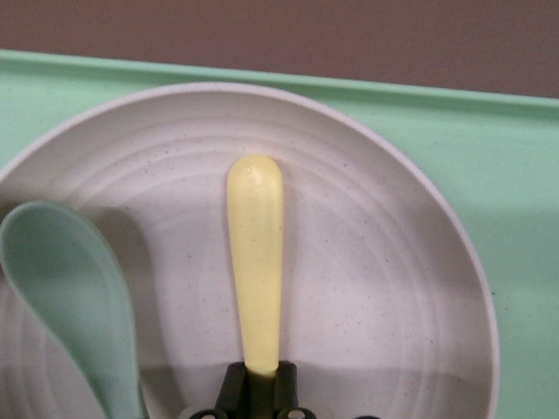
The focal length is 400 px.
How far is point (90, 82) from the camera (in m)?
0.152
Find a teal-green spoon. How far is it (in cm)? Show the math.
Location: (66, 291)
Opposite edges: (17, 206), (139, 376)
Size in pixels = sqrt((139 - 17)**2 + (376 - 206)**2) = 209 px
Physical size ~ 7.3 cm
Distance from the camera = focal length * physical size / size in pixels = 400 * 7.3 / 209 = 14.0 cm
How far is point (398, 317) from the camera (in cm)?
16.1
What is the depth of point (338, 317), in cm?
16.1
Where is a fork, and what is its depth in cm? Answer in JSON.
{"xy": [256, 250], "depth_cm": 14.1}
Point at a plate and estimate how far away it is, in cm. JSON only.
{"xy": [388, 301], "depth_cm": 16.0}
